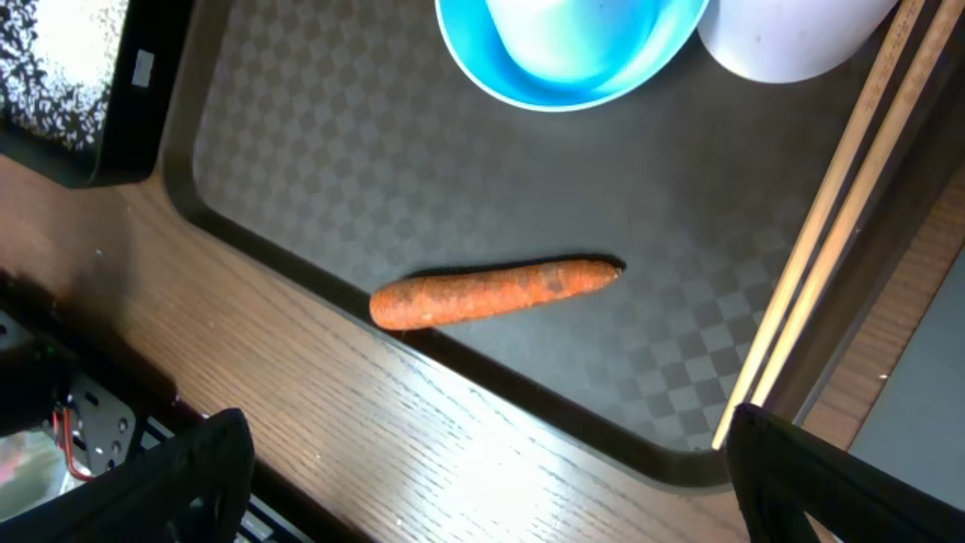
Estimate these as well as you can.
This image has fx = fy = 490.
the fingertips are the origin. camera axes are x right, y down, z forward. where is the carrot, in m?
[-0.030, -0.017, 0.164]
